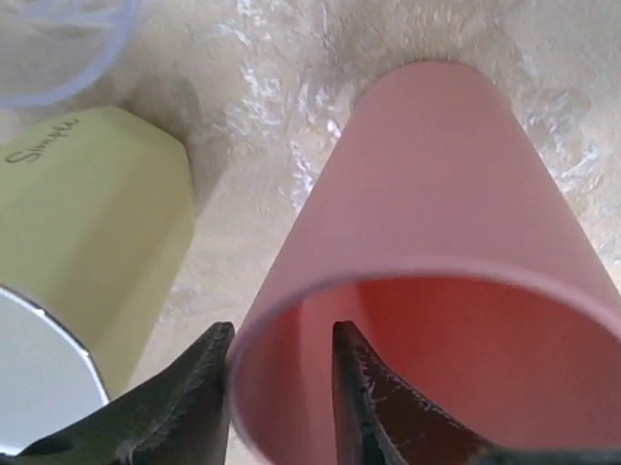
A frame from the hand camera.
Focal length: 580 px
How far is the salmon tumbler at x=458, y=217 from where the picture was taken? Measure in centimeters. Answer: about 10.3 cm
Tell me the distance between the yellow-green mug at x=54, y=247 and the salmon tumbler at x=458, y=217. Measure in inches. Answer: about 4.2 in
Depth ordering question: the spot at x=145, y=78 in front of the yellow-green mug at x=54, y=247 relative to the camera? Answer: no
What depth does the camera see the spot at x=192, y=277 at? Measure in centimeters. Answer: about 28.5 cm
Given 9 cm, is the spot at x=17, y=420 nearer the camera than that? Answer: no
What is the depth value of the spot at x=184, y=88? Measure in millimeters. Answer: about 225 mm
